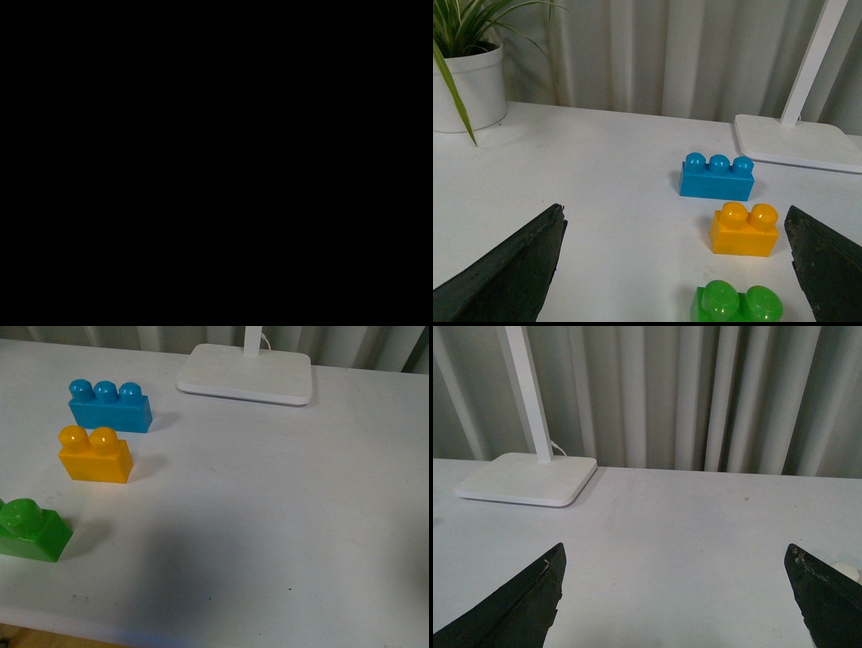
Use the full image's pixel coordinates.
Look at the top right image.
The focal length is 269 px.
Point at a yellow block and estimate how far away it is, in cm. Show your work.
Pixel: (744, 232)
Edge pixels: (710, 227), (777, 230)
Apparent size = √((777 - 710)² + (230 - 227)²) = 67 px
Physical size ≈ 7.1 cm
Depth = focal length × physical size / apparent size = 269 × 7.1 / 67 = 28.5 cm
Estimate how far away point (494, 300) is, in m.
0.062
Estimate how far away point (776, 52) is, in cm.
55.9
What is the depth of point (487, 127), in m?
0.532
